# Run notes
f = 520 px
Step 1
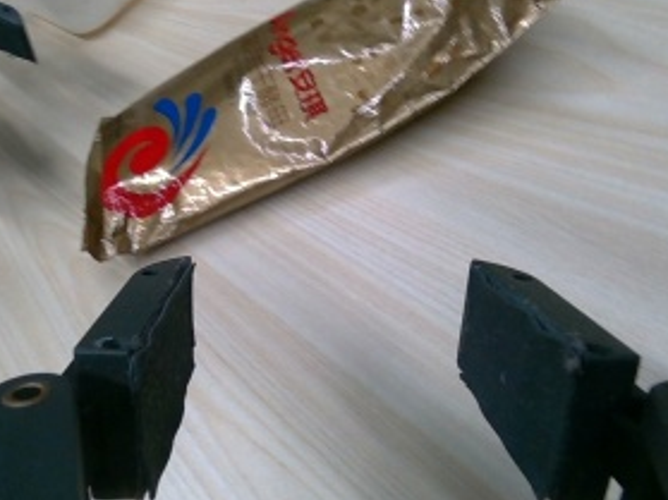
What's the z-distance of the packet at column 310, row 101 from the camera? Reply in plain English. It's 19.8 centimeters away.
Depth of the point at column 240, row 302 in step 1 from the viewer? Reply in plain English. The point at column 240, row 302 in step 1 sits about 18.6 centimeters away.
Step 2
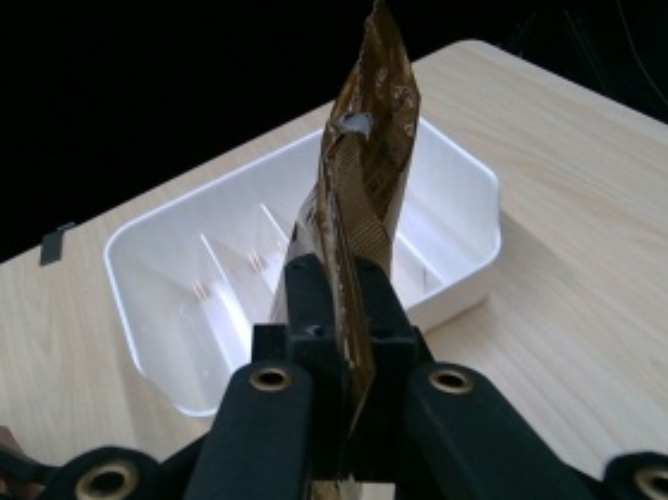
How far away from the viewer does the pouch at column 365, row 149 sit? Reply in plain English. 10.8 centimeters.
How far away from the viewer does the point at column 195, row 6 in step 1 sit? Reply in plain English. Estimated at 30.7 centimeters.
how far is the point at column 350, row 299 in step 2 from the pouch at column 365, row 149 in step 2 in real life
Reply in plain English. About 3.9 centimeters.
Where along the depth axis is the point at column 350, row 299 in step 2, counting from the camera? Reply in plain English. It's about 8.2 centimeters away.
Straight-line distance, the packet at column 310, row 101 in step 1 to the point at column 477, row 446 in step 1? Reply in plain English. ~13.1 centimeters
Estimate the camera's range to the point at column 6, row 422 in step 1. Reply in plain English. About 5.6 centimeters from the camera.
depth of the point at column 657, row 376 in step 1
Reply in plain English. Depth: 13.7 centimeters.
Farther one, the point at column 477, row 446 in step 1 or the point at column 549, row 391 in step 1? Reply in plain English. The point at column 477, row 446 in step 1.
